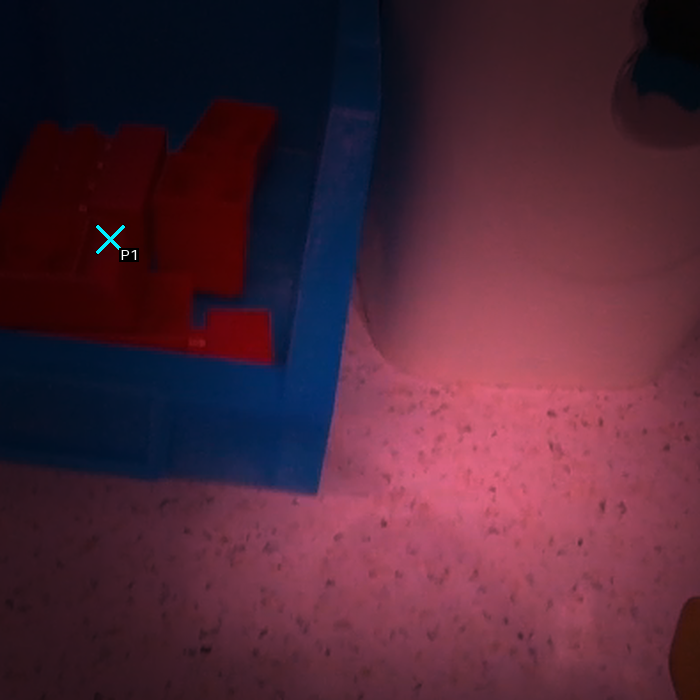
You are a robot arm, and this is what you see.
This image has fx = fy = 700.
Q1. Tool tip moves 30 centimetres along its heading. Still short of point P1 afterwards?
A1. no

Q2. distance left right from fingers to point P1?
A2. It comes to 6 centimetres left.

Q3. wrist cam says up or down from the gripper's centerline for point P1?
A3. The answer is up.

